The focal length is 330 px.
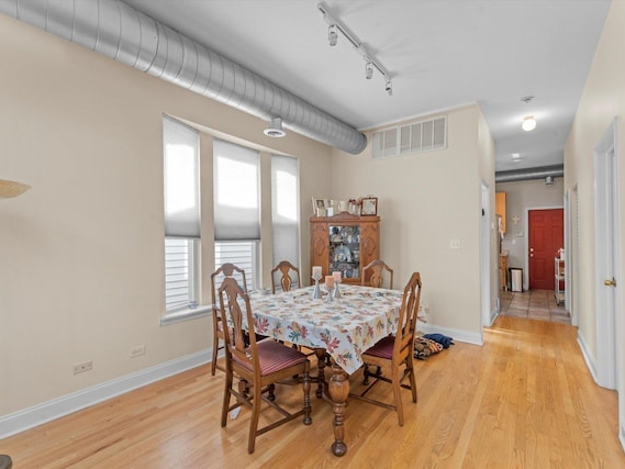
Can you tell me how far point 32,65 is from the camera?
2.31m

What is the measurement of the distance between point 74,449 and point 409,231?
13.2 ft

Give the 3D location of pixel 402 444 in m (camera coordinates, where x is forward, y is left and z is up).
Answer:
(2.09, -0.58, -1.34)

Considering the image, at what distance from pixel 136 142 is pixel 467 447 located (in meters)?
3.43

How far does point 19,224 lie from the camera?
7.39 ft

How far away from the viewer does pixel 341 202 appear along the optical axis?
4.70m

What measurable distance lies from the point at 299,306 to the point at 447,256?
8.20 feet

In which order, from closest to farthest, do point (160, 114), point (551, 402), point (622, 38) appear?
point (622, 38) < point (551, 402) < point (160, 114)

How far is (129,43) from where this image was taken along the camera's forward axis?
2171 millimetres

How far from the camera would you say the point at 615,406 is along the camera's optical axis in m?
2.47

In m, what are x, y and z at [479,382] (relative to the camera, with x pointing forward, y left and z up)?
(2.95, -1.51, -1.34)

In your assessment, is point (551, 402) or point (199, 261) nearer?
point (551, 402)

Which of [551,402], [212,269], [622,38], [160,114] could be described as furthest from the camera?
[212,269]

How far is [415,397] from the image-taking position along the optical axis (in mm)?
2600

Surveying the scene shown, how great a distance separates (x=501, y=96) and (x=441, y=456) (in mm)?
3702

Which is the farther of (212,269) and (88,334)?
(212,269)

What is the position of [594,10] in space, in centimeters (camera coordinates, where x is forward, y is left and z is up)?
(231, -201, 159)

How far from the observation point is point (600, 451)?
1.98 metres

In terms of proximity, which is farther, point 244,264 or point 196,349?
point 244,264

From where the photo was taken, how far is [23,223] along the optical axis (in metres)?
2.27

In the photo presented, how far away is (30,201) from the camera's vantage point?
2304 mm

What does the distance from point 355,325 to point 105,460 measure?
169 cm

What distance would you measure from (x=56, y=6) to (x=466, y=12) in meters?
2.59
